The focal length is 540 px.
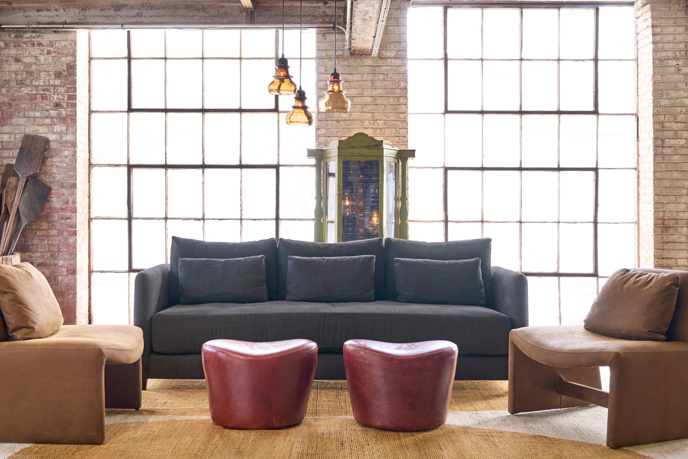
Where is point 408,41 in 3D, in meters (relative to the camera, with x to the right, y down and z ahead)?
(0.70, -2.02, 5.77)

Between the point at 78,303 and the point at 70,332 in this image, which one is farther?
the point at 78,303

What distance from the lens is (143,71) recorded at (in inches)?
229

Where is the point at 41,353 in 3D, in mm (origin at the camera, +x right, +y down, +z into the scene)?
(-1462, 597, 2565)

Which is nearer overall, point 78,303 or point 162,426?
point 162,426

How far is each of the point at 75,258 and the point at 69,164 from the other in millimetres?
971

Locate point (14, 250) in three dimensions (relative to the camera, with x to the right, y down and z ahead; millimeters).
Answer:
(-3414, 214, 5508)

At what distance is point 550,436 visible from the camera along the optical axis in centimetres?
273

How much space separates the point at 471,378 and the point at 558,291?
282cm

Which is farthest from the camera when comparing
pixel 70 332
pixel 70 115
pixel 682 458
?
pixel 70 115

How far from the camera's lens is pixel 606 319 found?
9.56ft

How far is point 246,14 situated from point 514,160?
10.6ft

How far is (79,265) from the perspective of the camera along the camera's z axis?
18.4 feet

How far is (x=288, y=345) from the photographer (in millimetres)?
2851

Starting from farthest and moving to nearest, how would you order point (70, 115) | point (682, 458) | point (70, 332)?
1. point (70, 115)
2. point (70, 332)
3. point (682, 458)

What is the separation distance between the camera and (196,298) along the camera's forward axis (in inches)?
154

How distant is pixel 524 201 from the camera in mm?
5781

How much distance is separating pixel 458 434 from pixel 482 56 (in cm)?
430

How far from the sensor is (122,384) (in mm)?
3078

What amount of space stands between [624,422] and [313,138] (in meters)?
4.07

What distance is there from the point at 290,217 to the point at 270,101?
1.27m

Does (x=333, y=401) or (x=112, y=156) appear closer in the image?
(x=333, y=401)

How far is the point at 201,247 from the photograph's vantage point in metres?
4.16
